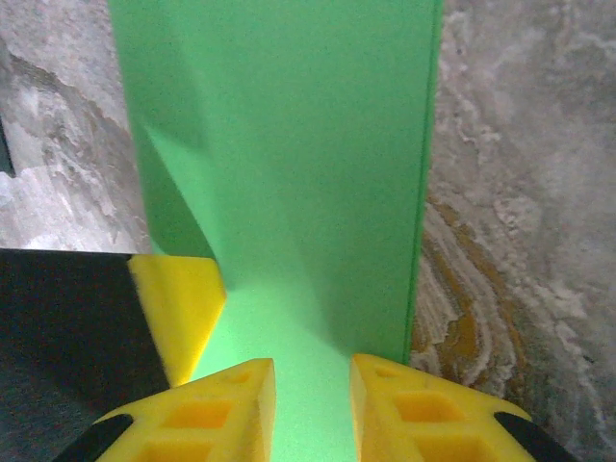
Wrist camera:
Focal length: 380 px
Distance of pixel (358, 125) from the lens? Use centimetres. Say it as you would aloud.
Eight centimetres.
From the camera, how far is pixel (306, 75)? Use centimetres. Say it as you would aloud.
Eight centimetres.
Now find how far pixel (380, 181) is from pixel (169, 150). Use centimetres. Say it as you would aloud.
Eight centimetres.
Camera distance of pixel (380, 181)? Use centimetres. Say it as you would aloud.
Eight centimetres.
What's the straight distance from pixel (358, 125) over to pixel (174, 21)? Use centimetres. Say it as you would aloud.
Seven centimetres.
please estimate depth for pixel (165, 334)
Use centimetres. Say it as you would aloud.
Nine centimetres.
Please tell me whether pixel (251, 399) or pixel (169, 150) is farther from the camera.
Pixel (169, 150).
